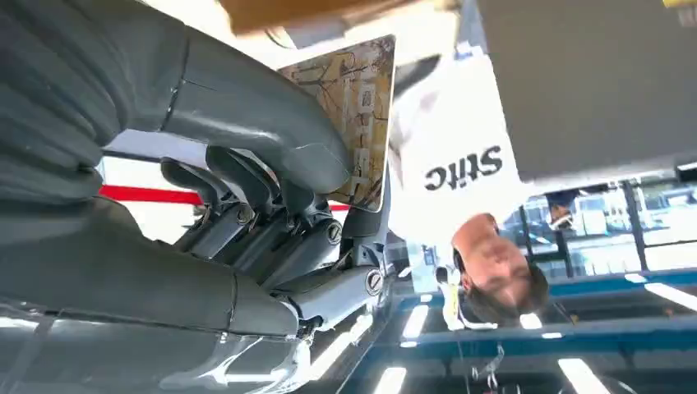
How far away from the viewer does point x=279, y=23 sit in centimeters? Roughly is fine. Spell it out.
twenty-one centimetres
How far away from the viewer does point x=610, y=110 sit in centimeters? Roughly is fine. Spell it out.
twenty-eight centimetres
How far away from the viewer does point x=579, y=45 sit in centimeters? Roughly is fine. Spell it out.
thirty centimetres
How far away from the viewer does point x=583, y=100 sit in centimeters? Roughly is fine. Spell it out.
twenty-nine centimetres
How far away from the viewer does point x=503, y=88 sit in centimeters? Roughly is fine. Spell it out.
thirty-one centimetres
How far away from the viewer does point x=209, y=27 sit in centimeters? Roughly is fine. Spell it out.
forty-one centimetres
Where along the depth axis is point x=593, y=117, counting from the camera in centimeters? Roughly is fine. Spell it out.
twenty-nine centimetres
